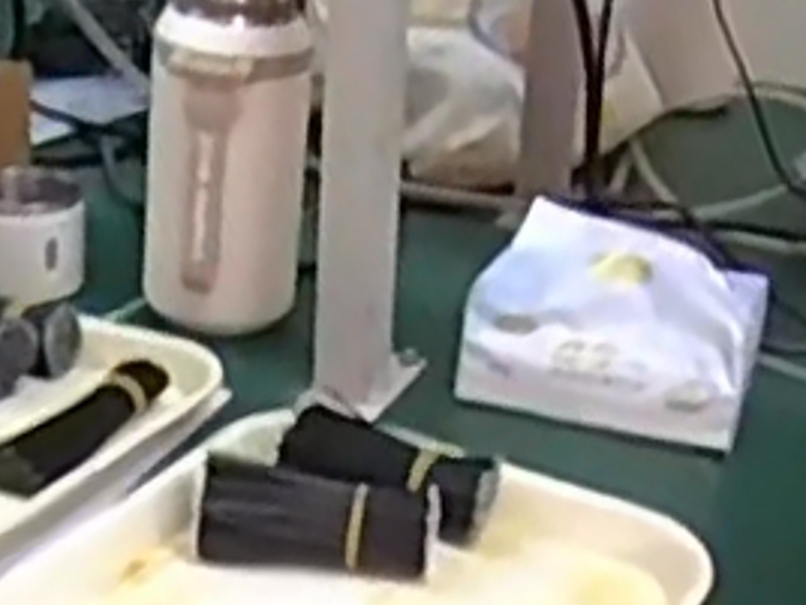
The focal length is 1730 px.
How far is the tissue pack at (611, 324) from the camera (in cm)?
87.6
